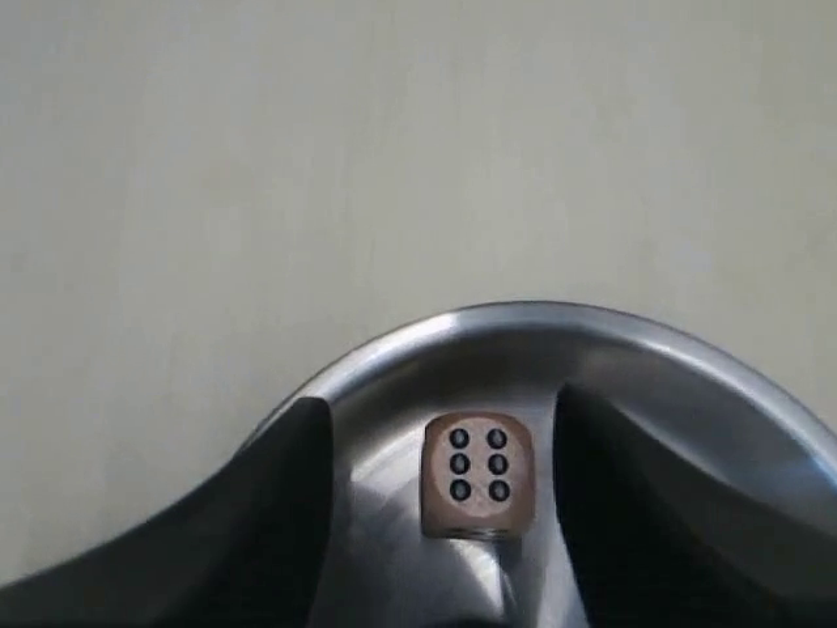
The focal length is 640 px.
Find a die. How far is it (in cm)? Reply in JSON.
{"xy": [478, 454], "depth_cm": 17.1}
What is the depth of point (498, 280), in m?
0.22
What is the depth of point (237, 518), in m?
0.07
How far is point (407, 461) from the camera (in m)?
0.20
